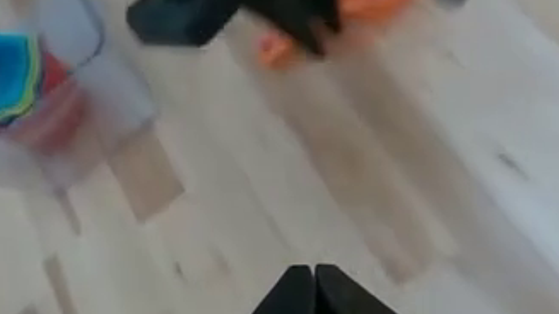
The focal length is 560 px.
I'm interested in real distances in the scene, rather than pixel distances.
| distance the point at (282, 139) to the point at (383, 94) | 78mm |
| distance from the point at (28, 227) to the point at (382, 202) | 293mm |
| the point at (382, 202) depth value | 368mm |
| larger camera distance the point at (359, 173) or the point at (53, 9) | the point at (53, 9) |
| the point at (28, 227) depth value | 454mm |
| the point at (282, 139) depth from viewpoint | 408mm |
